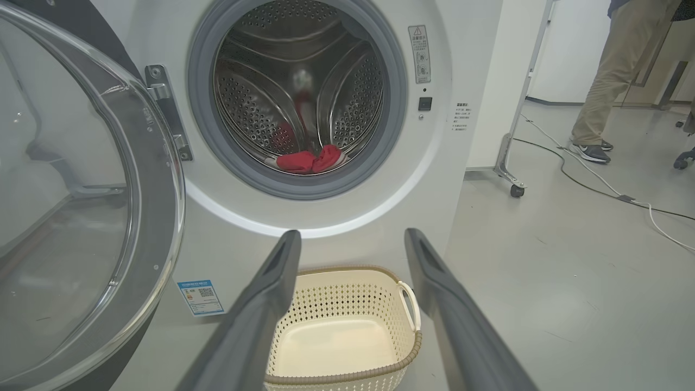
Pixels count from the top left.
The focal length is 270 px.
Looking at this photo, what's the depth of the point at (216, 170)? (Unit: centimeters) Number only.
41.3
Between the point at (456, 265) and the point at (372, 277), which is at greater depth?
point at (456, 265)
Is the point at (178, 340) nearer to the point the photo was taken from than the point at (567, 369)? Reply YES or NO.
YES
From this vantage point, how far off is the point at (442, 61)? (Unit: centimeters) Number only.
36.5
